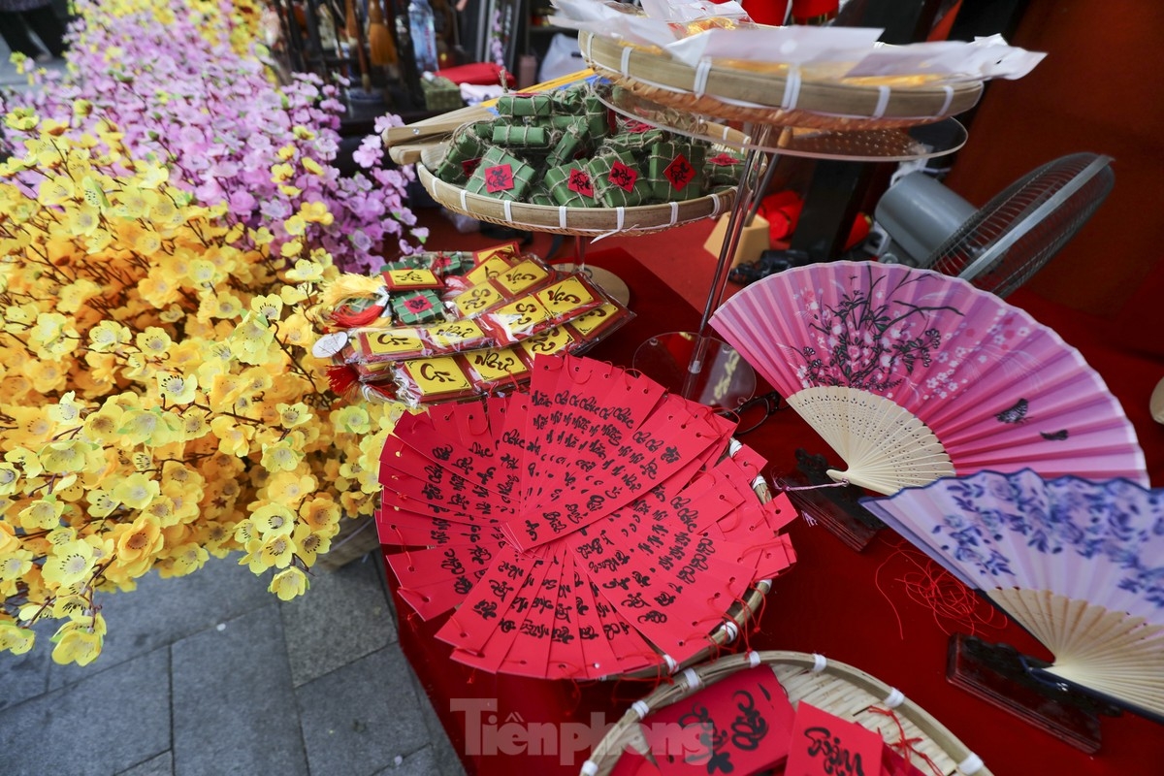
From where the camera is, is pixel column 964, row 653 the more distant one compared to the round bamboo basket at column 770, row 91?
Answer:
yes
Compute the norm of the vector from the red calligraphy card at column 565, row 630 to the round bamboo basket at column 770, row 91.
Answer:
0.475 meters
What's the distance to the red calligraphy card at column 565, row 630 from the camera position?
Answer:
0.594 meters
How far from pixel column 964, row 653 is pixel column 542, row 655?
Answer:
0.429 meters
